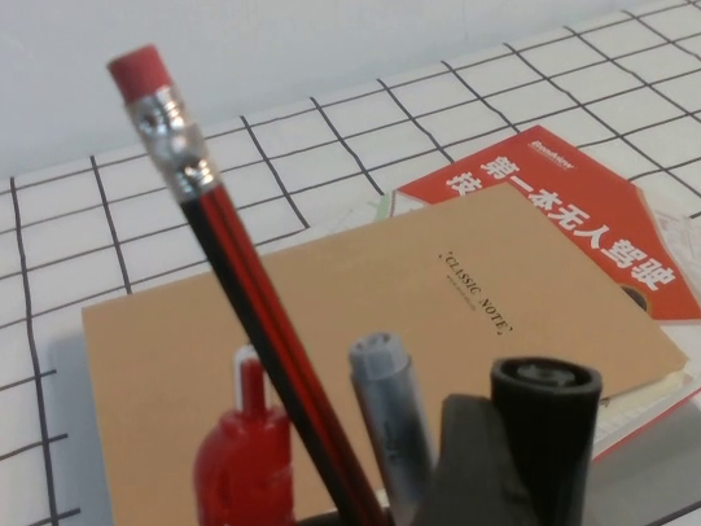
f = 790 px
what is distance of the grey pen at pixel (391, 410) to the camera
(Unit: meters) Around 0.124 m.
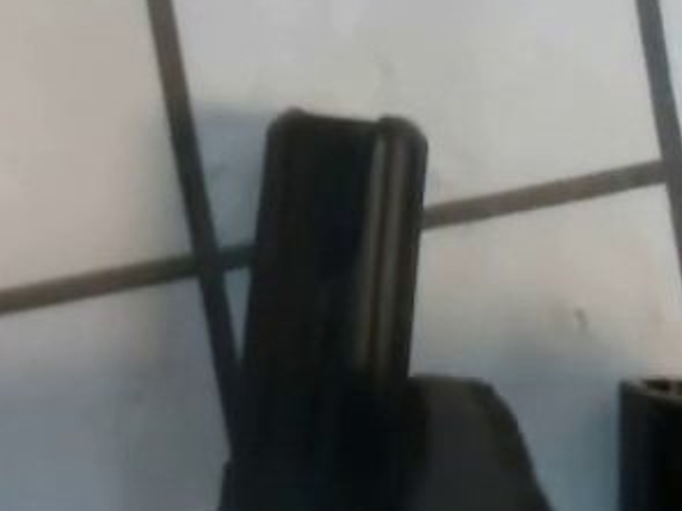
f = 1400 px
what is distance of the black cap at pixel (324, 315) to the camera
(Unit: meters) Around 0.121 m.
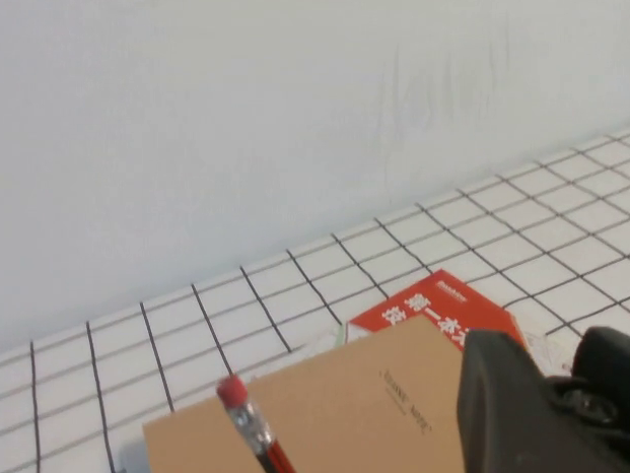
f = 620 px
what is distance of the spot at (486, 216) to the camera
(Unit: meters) Around 0.593 m.
